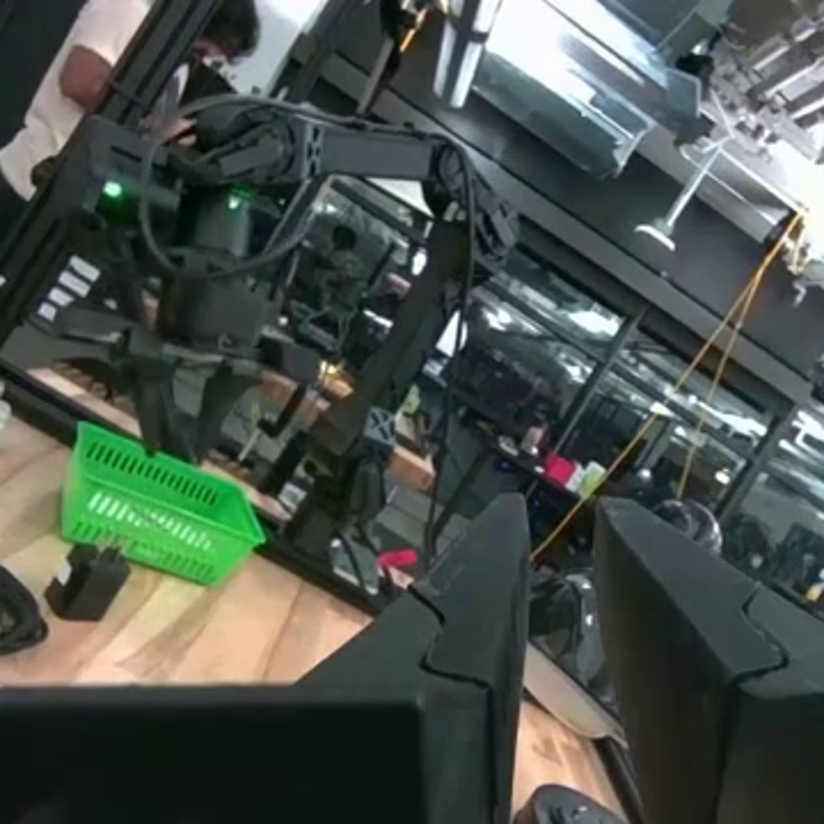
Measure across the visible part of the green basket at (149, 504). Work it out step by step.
True span ≈ 15.3 cm
Edges: (67, 477), (265, 542)
Apparent span = √((265 - 67)² + (542 - 477)²) = 208 px
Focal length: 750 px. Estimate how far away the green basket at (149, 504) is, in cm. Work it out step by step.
Depth = focal length × true span / apparent span = 750 × 15.3 / 208 = 55.2 cm
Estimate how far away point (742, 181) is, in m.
4.188
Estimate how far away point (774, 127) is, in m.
3.512
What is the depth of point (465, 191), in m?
0.682
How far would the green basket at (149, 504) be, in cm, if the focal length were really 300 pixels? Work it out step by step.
Depth = focal length × true span / apparent span = 300 × 15.3 / 208 = 22.1 cm
